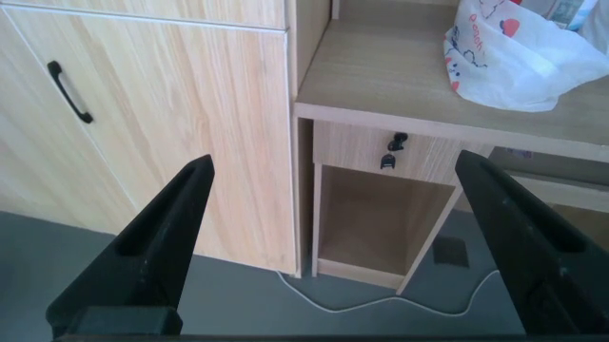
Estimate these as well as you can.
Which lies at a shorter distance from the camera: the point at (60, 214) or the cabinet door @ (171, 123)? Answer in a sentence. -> Looking at the point at (60, 214) and the cabinet door @ (171, 123), what sits nearer the lens is the cabinet door @ (171, 123).
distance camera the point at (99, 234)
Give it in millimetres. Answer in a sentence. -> Measured from the camera, the point at (99, 234) is 1089 millimeters away.
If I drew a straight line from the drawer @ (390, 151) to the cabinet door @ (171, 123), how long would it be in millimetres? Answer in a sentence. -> The vector from the drawer @ (390, 151) to the cabinet door @ (171, 123) has a length of 397 millimeters.
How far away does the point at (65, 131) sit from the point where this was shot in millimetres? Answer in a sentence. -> Looking through the camera, the point at (65, 131) is about 657 millimeters away.
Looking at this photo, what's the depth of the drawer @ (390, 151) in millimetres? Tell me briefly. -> The depth at the drawer @ (390, 151) is 530 millimeters.
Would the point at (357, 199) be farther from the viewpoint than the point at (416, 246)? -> yes
